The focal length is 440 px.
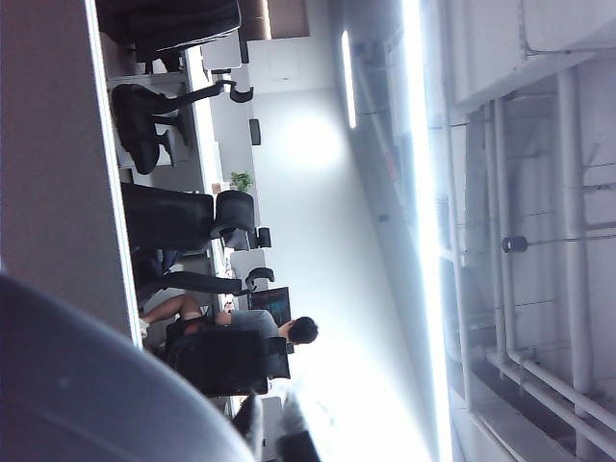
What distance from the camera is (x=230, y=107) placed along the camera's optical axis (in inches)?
170.86

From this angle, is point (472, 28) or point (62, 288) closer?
point (62, 288)

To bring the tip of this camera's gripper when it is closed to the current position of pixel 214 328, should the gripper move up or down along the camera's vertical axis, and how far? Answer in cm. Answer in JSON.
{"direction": "down", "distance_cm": 60.8}

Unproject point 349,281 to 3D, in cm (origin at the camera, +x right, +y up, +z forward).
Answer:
(41.8, -59.7, 502.2)

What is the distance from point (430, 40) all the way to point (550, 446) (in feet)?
11.243

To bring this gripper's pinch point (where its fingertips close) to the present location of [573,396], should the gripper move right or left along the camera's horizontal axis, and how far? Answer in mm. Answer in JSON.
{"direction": "right", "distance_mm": 1743}

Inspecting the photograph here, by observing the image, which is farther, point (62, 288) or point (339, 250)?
point (339, 250)

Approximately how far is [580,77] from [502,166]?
0.846 meters

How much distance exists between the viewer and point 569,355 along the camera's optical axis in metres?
3.299

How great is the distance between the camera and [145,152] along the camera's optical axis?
3.037 m

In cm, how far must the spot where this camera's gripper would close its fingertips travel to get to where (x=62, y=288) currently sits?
30.4

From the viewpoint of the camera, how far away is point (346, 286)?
4.975 m

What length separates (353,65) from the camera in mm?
5725

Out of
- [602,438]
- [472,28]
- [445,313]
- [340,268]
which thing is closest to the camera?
[602,438]

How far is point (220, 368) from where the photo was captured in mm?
2733

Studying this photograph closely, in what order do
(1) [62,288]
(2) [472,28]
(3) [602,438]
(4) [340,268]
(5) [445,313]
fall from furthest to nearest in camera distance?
(4) [340,268], (5) [445,313], (2) [472,28], (3) [602,438], (1) [62,288]

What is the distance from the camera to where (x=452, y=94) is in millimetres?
3664

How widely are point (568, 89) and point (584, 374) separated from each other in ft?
6.144

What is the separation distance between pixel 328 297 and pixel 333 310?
14.8 centimetres

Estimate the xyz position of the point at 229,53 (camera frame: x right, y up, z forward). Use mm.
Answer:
(-731, 1534, 3825)

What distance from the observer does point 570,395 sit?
296.4 cm

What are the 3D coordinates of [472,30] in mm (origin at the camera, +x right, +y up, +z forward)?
(1198, 1507, 3326)

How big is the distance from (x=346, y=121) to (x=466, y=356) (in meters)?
3.174

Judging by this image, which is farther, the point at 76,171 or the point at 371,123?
the point at 371,123

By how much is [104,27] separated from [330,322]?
11.280 ft

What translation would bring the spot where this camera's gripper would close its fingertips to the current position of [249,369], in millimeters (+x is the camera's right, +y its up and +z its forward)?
(-391, -838, 2654)

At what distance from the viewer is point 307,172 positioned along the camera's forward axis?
5.353 m
